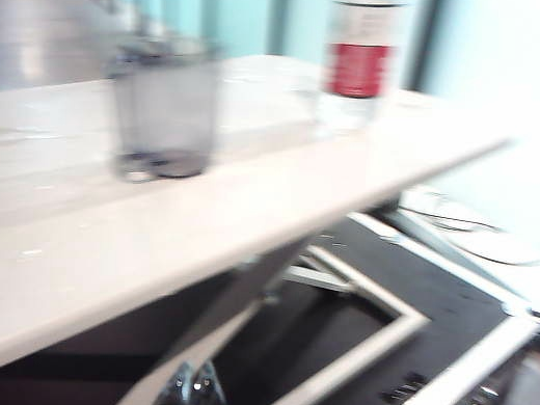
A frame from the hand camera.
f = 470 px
Question: In a straight line, how far is the bottle located at [365, 9] from the fingertips? (in millimeters) A rough figure will do.
Answer: roughly 437 mm

